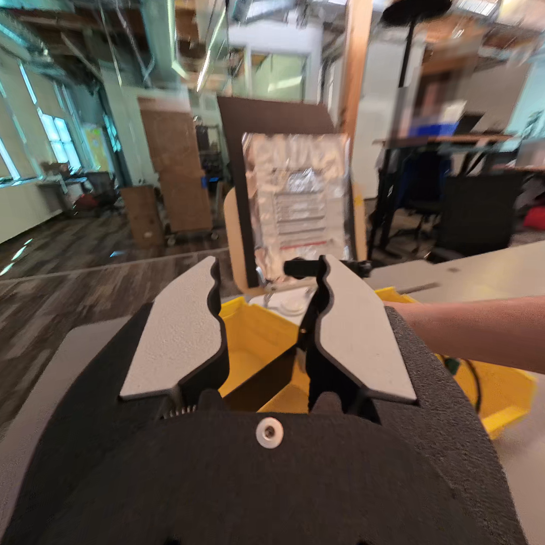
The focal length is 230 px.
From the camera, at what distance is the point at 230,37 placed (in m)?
3.015

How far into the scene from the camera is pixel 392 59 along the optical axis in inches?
174.56

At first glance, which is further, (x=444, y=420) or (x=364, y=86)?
(x=364, y=86)

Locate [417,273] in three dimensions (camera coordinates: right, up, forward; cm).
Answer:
(54.0, -0.3, 85.1)

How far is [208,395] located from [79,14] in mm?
6285

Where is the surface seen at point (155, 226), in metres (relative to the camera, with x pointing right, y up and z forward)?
(-1.560, 0.612, 3.053)

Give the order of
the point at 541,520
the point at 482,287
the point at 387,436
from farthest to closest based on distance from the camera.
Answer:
the point at 482,287 → the point at 541,520 → the point at 387,436

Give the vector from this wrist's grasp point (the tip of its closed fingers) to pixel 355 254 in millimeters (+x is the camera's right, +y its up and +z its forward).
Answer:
(209, 36, 430)

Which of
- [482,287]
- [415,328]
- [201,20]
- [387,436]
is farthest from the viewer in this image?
[201,20]

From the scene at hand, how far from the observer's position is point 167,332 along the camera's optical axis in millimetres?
77

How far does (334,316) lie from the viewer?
0.086m

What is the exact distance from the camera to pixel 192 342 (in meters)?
0.074

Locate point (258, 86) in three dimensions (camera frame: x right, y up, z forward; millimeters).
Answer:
(-258, 3427, 4204)

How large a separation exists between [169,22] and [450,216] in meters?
4.679

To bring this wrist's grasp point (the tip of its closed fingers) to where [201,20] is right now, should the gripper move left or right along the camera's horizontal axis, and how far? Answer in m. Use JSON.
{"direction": "left", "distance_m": 0.865}

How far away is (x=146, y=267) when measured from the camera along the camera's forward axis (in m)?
2.586

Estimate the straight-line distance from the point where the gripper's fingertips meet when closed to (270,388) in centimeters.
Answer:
24.9

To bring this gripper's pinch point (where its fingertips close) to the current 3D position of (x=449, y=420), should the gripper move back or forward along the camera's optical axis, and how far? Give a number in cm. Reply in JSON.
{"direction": "back", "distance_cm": 8.8}

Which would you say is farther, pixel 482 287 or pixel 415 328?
pixel 482 287

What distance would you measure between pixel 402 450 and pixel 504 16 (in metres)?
5.653

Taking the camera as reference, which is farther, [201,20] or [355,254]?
[201,20]

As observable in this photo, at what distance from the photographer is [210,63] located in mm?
3725

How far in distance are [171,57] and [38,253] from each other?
4457mm

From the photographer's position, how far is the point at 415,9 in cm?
145.4

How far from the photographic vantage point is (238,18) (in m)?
2.578

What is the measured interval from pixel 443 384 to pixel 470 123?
3.331m

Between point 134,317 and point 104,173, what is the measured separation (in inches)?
230.17
